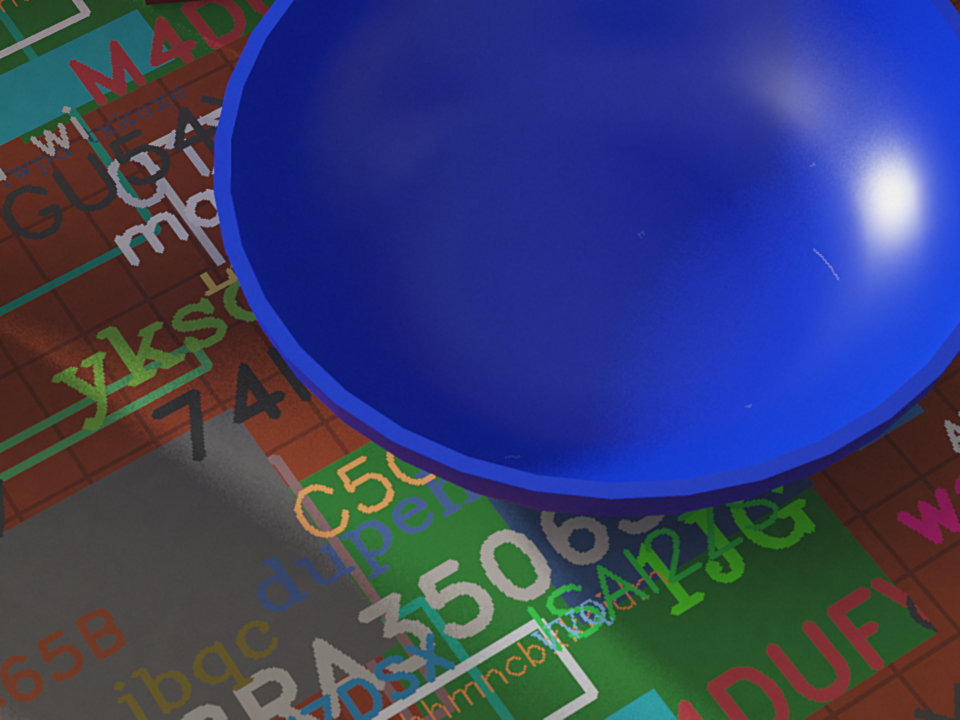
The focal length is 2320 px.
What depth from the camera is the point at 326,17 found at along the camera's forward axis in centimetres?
44.6

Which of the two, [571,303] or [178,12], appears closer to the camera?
[571,303]

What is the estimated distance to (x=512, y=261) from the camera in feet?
1.465

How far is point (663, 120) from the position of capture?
18.29 inches

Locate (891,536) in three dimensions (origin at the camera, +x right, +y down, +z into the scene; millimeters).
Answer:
(74, 32, 418)

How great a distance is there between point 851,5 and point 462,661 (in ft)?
0.491

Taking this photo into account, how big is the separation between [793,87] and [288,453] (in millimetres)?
124

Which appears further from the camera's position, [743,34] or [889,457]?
[743,34]

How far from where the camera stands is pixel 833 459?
0.387 m

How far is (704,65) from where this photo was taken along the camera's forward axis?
0.465 metres

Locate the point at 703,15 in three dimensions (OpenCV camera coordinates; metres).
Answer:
(0.045, -0.069, 0.465)

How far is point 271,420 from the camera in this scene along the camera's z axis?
433 mm

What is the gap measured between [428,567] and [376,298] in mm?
55

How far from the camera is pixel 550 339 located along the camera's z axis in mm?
437

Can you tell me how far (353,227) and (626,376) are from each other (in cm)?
6.0

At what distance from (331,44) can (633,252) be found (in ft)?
0.233

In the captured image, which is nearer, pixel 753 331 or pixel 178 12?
pixel 753 331

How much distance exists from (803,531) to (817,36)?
102 millimetres

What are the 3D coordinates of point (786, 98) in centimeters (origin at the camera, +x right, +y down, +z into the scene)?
(6.1, -5.2, 45.9)

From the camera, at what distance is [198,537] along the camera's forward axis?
16.53 inches

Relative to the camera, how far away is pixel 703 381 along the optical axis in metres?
0.431
